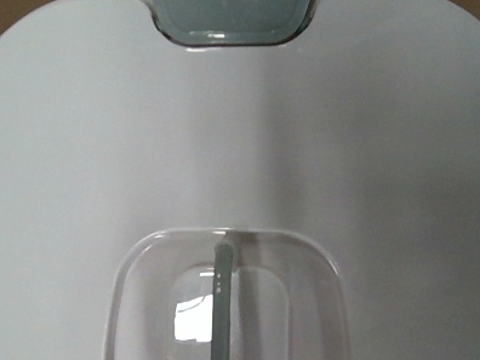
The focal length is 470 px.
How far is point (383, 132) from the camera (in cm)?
26.3
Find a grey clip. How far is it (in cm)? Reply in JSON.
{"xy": [218, 7], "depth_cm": 25.5}
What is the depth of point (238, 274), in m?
0.26
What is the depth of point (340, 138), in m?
0.26
